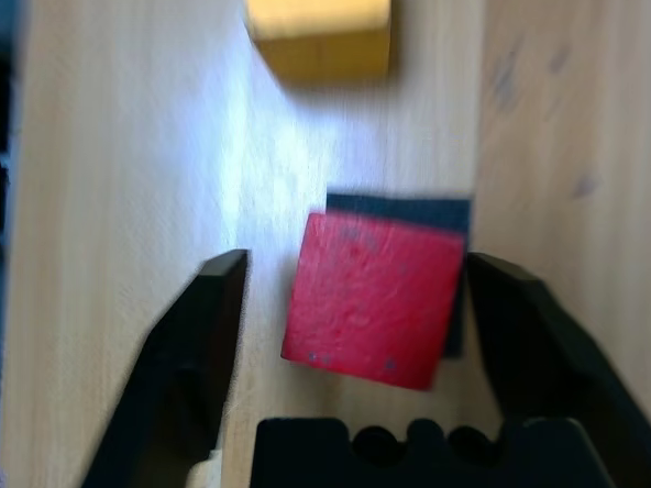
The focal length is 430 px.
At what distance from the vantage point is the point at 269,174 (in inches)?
6.63

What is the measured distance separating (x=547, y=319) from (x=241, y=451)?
12.5cm

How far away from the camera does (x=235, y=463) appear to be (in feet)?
0.537

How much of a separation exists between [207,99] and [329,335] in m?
0.109

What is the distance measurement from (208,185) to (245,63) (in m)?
0.051

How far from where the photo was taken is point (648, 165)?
0.498ft

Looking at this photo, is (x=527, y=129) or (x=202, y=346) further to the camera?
(x=527, y=129)

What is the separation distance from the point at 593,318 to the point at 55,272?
20.7 centimetres

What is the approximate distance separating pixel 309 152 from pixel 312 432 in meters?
0.122

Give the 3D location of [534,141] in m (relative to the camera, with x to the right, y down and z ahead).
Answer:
(0.076, -0.037, 0.157)

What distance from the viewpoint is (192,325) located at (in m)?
0.088

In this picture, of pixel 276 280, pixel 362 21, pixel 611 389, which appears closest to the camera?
pixel 611 389

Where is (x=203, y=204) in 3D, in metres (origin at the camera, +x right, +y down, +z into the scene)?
(-0.048, -0.015, 0.171)

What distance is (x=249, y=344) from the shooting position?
16.6cm

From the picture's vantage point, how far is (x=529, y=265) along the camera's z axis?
0.510ft

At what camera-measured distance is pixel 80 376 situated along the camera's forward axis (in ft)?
0.563

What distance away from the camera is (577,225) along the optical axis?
154 millimetres

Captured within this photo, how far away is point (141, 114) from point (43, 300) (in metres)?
0.086

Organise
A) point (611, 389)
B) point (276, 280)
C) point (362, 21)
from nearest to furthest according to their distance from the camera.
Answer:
1. point (611, 389)
2. point (362, 21)
3. point (276, 280)

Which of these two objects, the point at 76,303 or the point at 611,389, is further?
the point at 76,303

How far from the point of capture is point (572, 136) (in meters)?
0.155

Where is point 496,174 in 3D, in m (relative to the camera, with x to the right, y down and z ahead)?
(0.062, -0.025, 0.158)

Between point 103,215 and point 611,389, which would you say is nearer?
point 611,389
